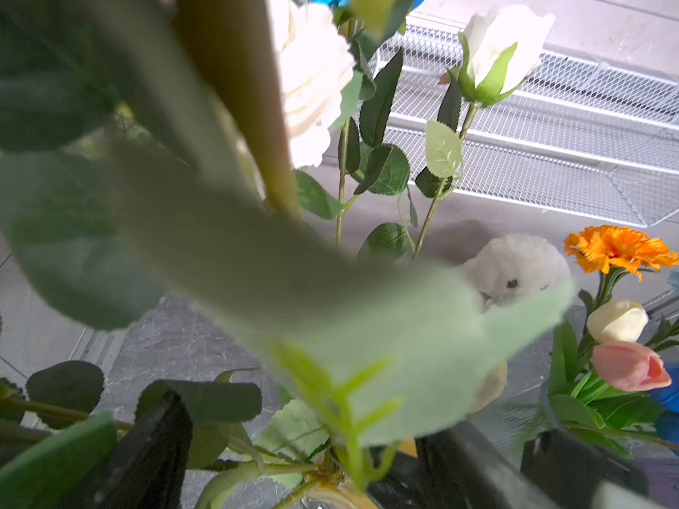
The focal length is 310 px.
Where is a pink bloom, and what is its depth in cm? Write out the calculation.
Pixel: (629, 365)
Edge pixels: (631, 342), (631, 391)
Size in the image = 391 - 342 = 49 px
Physical size: about 3.7 cm
Distance = focal length * physical size / size in the image = 310 * 3.7 / 49 = 23.4 cm
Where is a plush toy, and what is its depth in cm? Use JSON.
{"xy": [519, 264], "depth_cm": 44.8}
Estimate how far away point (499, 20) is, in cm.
20.5
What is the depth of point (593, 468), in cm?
11.3
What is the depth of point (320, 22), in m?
0.101
